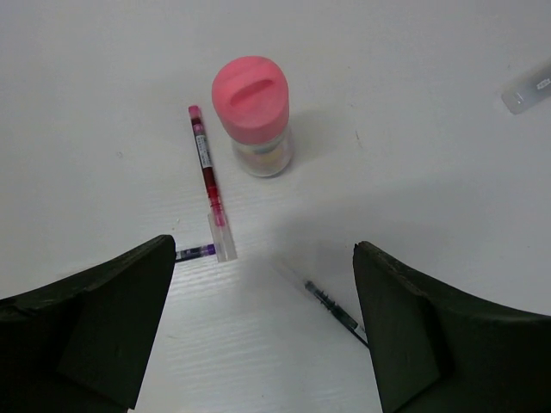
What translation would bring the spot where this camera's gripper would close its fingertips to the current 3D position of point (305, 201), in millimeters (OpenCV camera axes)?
(32, -23, 145)

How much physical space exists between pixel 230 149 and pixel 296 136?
6.0cm

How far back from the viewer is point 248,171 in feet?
0.942

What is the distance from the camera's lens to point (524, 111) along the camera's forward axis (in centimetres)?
29.8

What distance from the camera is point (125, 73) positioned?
0.313 meters

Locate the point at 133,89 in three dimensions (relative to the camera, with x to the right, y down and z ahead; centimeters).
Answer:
(-13.1, -11.1, 31.1)

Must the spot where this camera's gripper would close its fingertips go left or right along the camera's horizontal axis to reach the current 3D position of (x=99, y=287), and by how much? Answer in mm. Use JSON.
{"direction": "left", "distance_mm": 41}

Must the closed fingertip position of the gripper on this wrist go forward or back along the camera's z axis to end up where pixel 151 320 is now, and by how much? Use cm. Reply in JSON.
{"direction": "back", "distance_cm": 2.2}

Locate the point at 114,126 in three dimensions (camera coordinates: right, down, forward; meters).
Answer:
(-0.147, -0.076, 0.307)

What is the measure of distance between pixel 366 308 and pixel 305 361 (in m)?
0.174

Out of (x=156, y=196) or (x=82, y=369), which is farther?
(x=156, y=196)

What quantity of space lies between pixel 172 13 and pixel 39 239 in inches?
9.53

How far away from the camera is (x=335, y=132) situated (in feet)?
0.986

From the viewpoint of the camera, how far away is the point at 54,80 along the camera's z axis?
0.314m

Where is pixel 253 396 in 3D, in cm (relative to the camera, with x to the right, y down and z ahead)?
(-1.8, 15.4, 27.7)

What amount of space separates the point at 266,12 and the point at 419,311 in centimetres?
31.8

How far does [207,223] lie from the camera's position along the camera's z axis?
0.294 m

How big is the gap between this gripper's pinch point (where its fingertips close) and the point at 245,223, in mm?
146

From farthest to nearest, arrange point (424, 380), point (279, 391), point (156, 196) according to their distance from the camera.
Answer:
point (156, 196)
point (279, 391)
point (424, 380)

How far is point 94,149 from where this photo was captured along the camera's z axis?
1.002 feet

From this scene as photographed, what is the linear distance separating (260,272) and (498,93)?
26.5 cm

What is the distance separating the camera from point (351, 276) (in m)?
0.286

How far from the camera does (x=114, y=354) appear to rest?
0.099 meters

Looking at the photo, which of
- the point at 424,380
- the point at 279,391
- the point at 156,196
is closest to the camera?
the point at 424,380

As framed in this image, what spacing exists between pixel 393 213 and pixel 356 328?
10.1cm

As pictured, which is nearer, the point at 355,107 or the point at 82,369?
the point at 82,369

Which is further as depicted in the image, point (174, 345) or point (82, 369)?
point (174, 345)
